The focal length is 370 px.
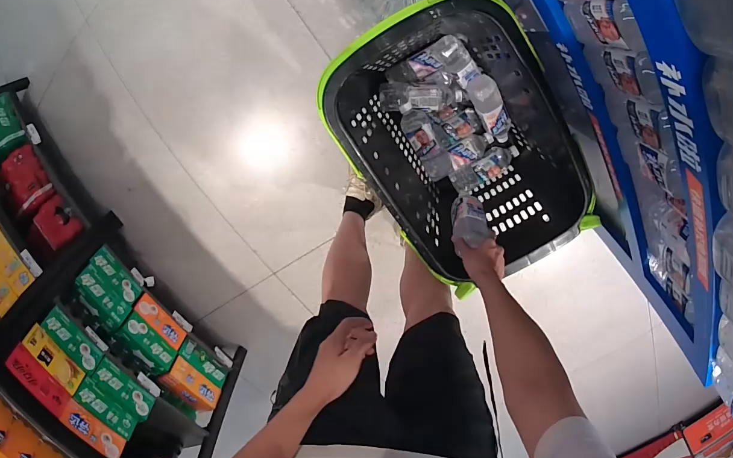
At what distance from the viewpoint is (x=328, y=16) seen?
0.87 m

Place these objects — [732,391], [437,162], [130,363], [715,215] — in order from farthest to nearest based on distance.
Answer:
[130,363] > [437,162] > [732,391] > [715,215]

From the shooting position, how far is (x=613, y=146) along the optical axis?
18.49 inches

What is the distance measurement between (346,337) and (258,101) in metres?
0.77

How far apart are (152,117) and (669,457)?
10.771ft

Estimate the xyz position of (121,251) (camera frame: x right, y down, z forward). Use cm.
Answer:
(-98.1, 8.5, 125.0)

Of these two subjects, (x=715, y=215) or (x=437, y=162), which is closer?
(x=715, y=215)

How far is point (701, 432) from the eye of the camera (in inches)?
56.82

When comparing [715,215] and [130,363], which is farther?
[130,363]

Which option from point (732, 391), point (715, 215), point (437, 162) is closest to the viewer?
point (715, 215)

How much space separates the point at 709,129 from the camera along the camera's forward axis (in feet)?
0.66

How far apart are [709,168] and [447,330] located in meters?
0.52

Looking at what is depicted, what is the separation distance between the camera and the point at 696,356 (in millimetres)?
388

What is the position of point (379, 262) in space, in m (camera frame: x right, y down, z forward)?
(0.039, 0.099, 1.095)

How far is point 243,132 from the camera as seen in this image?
1044mm

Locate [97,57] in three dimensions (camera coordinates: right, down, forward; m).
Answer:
(-0.958, -0.590, 0.944)

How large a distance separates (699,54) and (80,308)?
5.270ft

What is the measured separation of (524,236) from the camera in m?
0.74

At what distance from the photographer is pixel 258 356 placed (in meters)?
1.53

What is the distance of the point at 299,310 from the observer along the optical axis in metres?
1.38

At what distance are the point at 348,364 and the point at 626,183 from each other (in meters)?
0.51

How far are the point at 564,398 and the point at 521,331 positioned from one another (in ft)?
0.41
